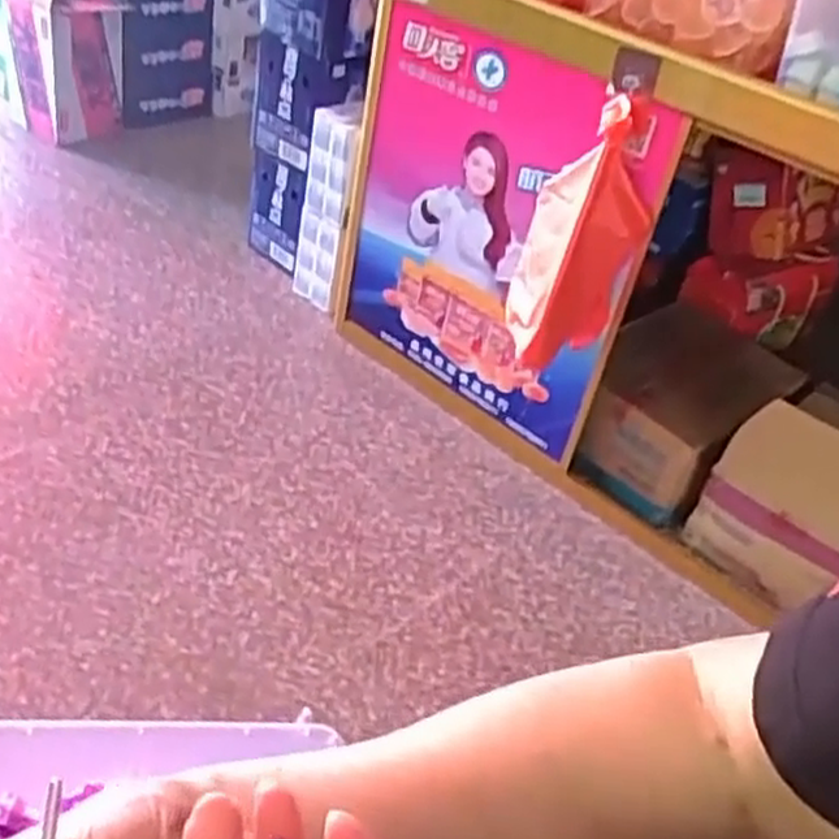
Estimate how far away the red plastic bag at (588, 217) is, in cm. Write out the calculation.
Opposite edges: (633, 105), (514, 358)
True span: about 40.7 cm
Span in the image = sqrt((633 - 514)^2 + (358 - 105)^2) = 280 px
Focal length: about 930 px
Distance = focal length * true span / span in the image = 930 * 40.7 / 280 = 135.2 cm
